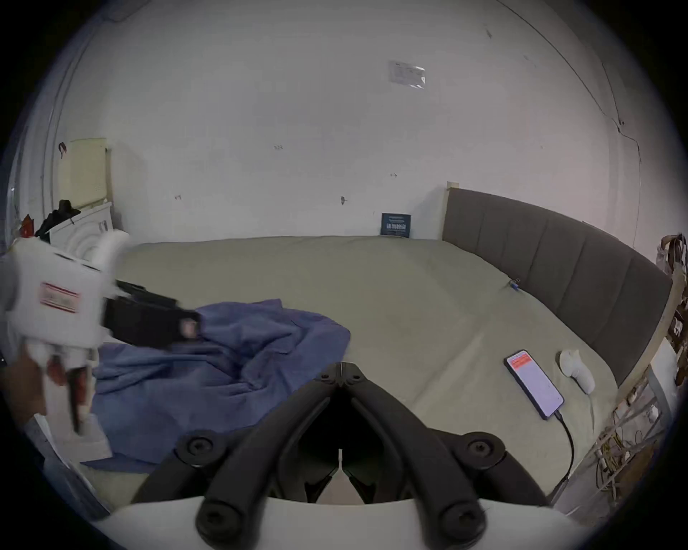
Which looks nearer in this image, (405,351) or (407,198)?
(405,351)

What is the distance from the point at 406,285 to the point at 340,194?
2.183 ft

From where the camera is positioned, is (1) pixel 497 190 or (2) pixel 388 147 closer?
(2) pixel 388 147

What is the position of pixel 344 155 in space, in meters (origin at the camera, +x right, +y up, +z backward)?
(0.002, 0.610, -0.921)

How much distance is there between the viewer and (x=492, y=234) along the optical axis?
670 mm

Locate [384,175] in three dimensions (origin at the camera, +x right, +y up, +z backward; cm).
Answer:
(21.6, 53.0, -98.9)

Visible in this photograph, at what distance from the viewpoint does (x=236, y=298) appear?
0.469 meters

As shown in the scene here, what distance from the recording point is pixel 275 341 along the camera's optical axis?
30.5 cm

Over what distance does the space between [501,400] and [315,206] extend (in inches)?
41.77

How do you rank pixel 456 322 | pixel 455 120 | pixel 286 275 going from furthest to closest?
1. pixel 455 120
2. pixel 286 275
3. pixel 456 322

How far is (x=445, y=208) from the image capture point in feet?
3.394

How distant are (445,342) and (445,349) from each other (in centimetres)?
2.0

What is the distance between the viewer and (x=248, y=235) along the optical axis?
1.037 m

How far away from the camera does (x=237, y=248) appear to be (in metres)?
0.821

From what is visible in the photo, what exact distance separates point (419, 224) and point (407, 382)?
102.6cm

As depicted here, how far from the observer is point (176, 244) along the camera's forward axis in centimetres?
90.6

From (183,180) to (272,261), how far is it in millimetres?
832

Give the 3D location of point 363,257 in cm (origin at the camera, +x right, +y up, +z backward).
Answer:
(7.3, 6.8, -76.0)

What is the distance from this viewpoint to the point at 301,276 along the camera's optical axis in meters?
0.598

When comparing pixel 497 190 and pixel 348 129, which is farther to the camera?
pixel 497 190

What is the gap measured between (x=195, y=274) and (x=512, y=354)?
0.914 meters

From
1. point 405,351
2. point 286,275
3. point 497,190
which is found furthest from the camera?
point 497,190

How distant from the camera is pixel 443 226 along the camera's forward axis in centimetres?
104.5
